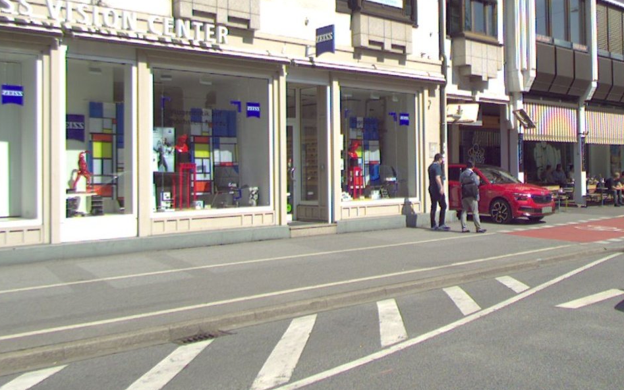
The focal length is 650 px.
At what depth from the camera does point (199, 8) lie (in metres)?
12.4

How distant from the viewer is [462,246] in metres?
12.3

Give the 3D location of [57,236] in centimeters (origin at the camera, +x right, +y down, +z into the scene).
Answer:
(-409, 63, 1113)

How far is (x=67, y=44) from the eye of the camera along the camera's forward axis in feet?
36.8

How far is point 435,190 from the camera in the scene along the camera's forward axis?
15.5 m

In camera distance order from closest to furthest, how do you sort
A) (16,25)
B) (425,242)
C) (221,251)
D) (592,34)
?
1. (16,25)
2. (221,251)
3. (425,242)
4. (592,34)

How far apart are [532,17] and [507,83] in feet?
6.87

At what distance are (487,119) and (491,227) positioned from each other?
8263 millimetres

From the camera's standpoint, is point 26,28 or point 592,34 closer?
point 26,28

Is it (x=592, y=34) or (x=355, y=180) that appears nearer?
(x=355, y=180)

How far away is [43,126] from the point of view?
11.0 m

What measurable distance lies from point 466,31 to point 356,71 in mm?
4924

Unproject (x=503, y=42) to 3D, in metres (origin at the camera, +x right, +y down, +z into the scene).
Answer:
(5.98, -4.56, 19.69)

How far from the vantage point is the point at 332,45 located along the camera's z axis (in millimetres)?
13596

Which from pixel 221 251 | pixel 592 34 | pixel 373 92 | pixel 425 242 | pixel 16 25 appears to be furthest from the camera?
pixel 592 34

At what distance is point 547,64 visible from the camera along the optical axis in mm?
20056

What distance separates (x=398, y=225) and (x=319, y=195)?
7.17 feet

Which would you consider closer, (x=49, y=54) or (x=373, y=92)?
(x=49, y=54)

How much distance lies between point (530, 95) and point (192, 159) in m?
11.6

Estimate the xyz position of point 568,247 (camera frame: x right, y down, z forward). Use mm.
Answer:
(4889, 960, 12091)

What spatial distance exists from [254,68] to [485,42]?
26.7 feet

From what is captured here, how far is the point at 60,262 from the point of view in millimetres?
10763

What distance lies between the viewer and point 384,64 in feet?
51.6
